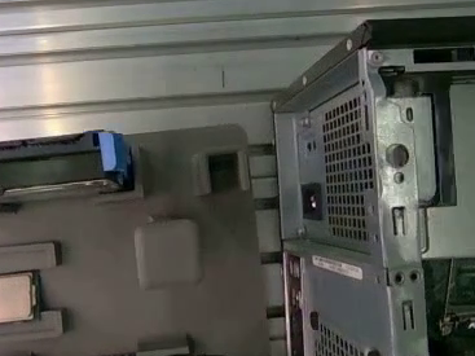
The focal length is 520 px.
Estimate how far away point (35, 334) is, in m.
0.354
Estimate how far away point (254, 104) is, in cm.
38.2
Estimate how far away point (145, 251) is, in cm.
23.1
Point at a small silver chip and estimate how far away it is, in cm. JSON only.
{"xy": [12, 291], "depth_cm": 35.6}
